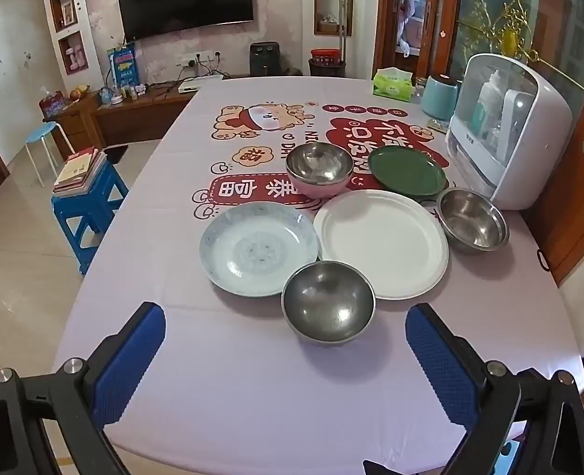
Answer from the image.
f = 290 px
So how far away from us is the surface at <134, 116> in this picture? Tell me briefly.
1913 mm, roughly.
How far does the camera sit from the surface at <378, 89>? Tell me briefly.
Estimated at 853 mm.
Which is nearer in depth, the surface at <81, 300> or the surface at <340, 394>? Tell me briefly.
Should be the surface at <340, 394>.
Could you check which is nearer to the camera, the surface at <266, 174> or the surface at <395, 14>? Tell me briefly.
The surface at <266, 174>, it seems.
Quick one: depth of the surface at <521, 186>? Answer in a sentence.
The camera is 432 mm from the surface at <521, 186>.
